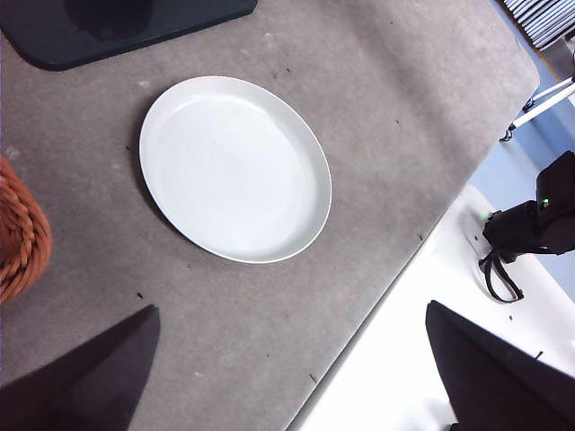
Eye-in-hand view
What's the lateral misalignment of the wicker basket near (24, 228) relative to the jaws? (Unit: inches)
5.9 in to the left.

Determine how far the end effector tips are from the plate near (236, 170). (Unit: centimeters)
Looks like 27.5 cm.

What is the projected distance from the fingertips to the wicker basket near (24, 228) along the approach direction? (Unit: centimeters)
About 10.5 cm.

